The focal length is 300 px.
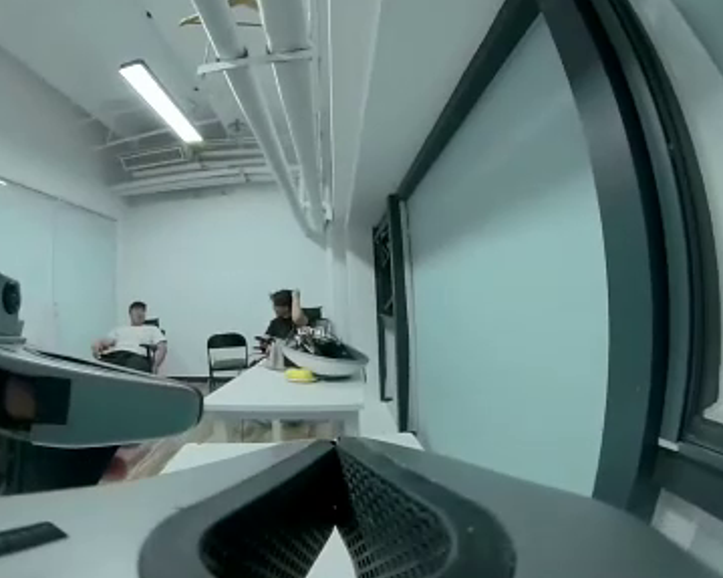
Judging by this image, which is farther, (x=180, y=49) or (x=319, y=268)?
(x=319, y=268)

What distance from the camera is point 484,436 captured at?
954 mm

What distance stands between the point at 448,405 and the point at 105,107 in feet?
13.944

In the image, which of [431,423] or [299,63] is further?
[431,423]

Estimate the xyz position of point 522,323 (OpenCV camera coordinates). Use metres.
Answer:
(0.424, 0.088, 0.755)

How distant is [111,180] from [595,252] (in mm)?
5274

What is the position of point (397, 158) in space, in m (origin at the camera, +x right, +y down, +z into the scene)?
(0.181, -0.635, 1.416)

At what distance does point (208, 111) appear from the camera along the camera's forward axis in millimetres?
2899

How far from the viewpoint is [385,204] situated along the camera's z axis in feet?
7.214

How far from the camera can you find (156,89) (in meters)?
1.793

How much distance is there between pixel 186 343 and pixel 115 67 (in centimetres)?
322.0

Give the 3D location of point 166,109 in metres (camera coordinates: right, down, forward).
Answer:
(-1.629, -1.546, 2.073)

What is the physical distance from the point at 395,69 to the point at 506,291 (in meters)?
0.718

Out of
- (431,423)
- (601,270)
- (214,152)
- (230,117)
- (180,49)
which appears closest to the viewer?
(601,270)

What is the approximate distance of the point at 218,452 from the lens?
25.96 inches

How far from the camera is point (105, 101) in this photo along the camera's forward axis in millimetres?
2328

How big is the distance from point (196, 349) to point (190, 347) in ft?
0.311

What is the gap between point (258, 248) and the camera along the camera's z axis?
367.3 centimetres

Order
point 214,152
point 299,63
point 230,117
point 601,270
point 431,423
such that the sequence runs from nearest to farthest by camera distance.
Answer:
point 601,270
point 299,63
point 431,423
point 230,117
point 214,152

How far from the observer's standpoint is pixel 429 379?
62.71 inches

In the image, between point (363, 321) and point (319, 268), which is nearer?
point (363, 321)

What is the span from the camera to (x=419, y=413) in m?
1.794

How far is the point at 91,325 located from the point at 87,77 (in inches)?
118.43
